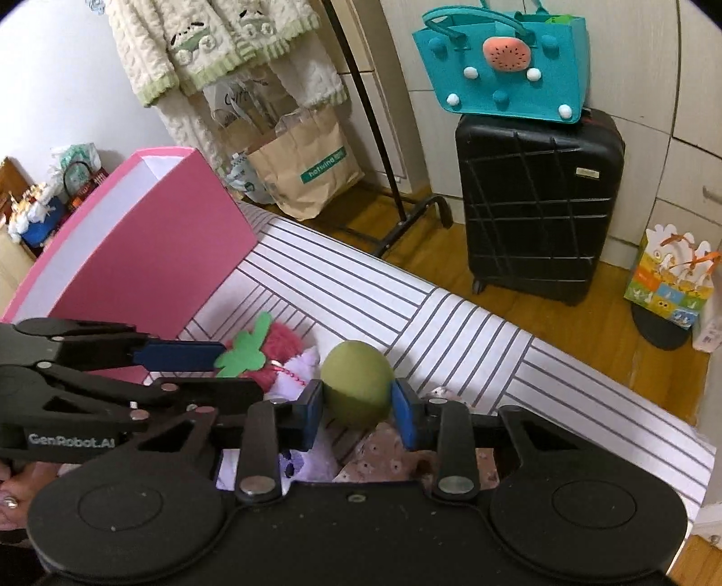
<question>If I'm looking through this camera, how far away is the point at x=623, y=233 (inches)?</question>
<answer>About 27.9 in from the camera.</answer>
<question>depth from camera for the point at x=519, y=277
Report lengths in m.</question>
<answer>That's 0.794 m.</answer>
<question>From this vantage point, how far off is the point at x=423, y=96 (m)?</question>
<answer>Maybe 0.752 m.</answer>
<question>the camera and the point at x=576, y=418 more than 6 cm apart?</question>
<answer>yes</answer>
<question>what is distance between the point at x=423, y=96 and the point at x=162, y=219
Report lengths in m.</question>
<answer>Estimated: 0.808 m.</answer>
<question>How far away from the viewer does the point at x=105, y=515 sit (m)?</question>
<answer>It's 0.038 m away.</answer>
